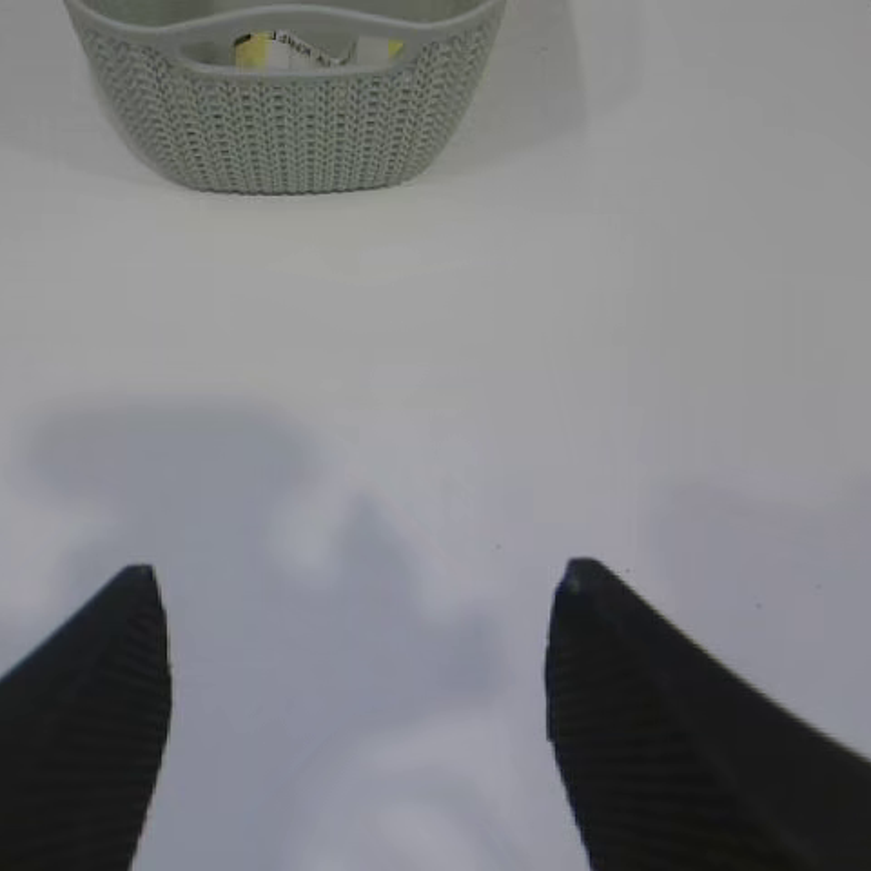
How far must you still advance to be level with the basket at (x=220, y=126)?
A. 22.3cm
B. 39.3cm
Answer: A
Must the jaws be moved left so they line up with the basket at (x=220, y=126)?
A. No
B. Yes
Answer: B
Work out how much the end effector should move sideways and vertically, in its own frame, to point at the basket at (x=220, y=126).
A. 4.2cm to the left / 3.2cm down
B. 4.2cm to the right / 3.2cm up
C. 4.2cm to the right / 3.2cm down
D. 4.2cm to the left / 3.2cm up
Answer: D
